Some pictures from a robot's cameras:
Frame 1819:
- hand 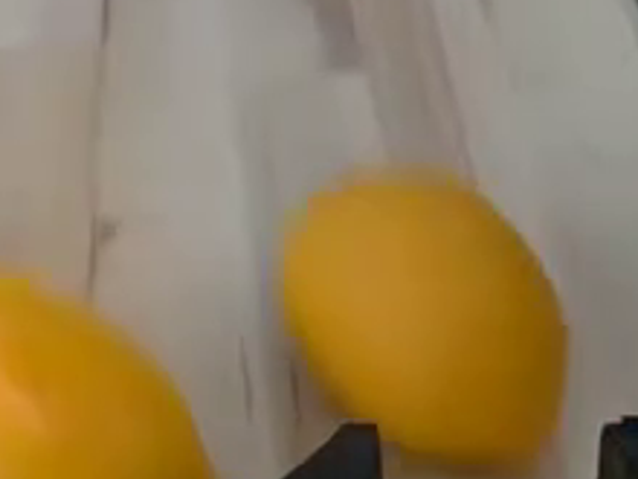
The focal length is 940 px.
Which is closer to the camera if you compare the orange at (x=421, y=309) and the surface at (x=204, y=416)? The orange at (x=421, y=309).
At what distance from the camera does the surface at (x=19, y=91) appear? Around 31.5 centimeters.
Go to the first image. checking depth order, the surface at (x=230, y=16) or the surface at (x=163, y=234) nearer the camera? The surface at (x=163, y=234).
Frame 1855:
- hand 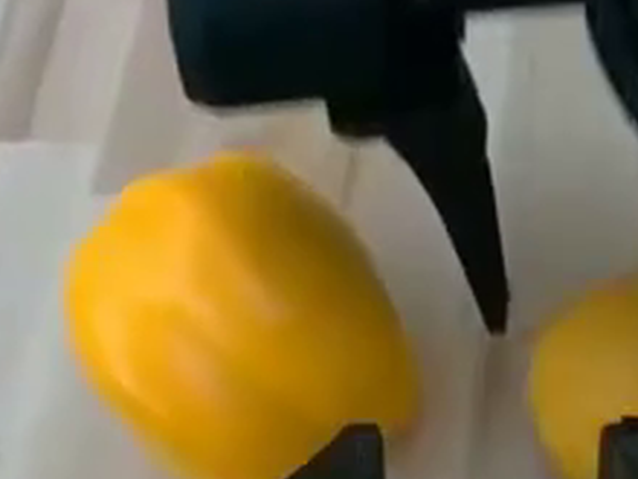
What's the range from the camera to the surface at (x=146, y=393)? Around 21.1 centimeters.
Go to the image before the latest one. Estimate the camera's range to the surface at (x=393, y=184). Around 22.8 centimeters.
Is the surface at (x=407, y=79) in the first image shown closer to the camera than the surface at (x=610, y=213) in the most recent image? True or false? False.
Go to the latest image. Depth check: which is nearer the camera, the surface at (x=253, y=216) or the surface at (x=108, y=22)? The surface at (x=253, y=216).
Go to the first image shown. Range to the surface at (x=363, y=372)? Around 21.1 centimeters.
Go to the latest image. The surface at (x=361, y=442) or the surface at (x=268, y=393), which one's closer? The surface at (x=361, y=442).
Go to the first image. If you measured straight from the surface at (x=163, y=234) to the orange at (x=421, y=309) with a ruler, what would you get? Around 10.1 centimeters.
